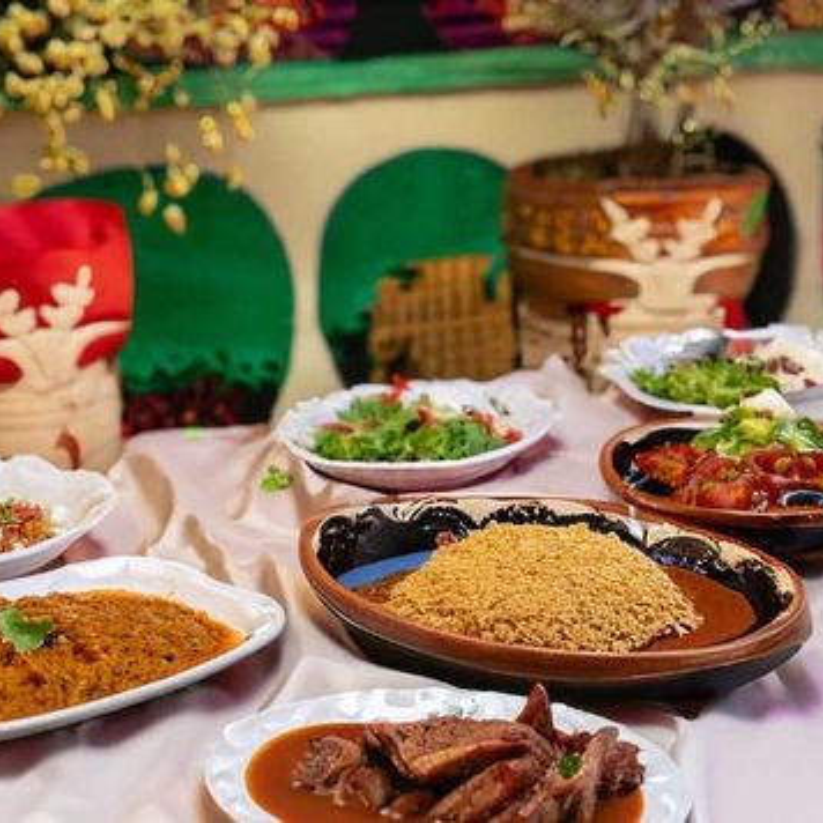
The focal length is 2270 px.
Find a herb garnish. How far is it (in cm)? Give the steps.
Position in the image: (408, 431)
Edge pixels: (315, 433), (514, 433)
Size in pixels = 514 − 315 = 199 px
True size ≈ 15.4 cm
Depth = focal length × true size ÷ size in pixels = 2270 × 15.4 ÷ 199 = 175.7 cm
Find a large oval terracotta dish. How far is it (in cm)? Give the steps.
Position in the image: (505, 664)
Edge pixels: (301, 562), (810, 632)
Size in pixels = √((810 − 301)² + (632 − 562)²) = 514 px
True size ≈ 32.2 cm
Depth = focal length × true size ÷ size in pixels = 2270 × 32.2 ÷ 514 = 142.2 cm
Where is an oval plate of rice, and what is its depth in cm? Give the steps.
Position in the image: (551, 595)
Edge pixels: (301, 562), (810, 627)
Size in pixels = √((810 − 301)² + (627 − 562)²) = 513 px
True size ≈ 32.0 cm
Depth = focal length × true size ÷ size in pixels = 2270 × 32.0 ÷ 513 = 141.6 cm
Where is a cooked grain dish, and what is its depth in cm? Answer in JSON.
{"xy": [33, 678], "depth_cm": 133.5}
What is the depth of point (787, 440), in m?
1.626
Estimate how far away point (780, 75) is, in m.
2.550
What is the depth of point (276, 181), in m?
2.219
